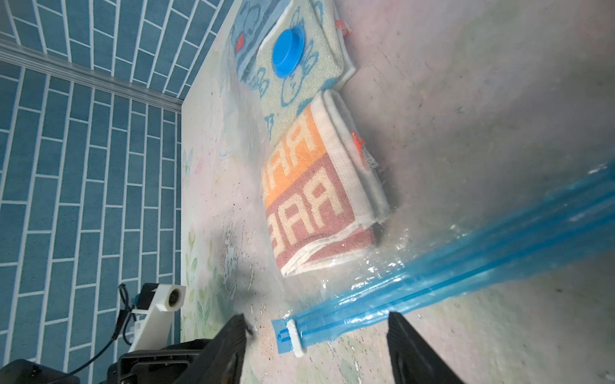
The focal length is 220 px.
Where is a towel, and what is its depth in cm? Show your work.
Position in the image: (323, 194)
Endpoints: (292, 123), (342, 262)
Size in the image = √((342 - 292)² + (262 - 123)²) = 148 px
True size ≈ 13.8 cm
Distance from the camera = focal length · true size / size in the image = 220 · 13.8 / 148 = 20.5 cm
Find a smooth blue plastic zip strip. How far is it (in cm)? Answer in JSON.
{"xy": [562, 229], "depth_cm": 11.1}
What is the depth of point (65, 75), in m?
0.569
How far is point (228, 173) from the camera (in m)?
0.428
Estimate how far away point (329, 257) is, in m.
0.203
